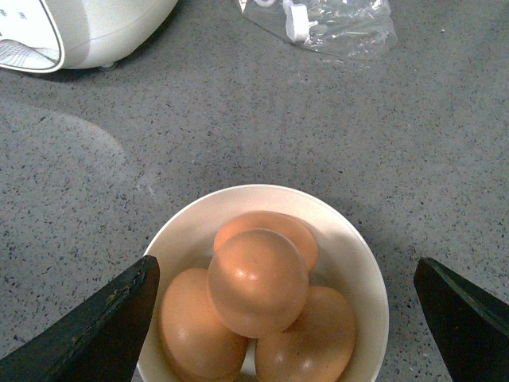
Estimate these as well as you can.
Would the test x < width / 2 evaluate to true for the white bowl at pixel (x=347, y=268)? no
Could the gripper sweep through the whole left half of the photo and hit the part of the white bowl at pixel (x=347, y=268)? no
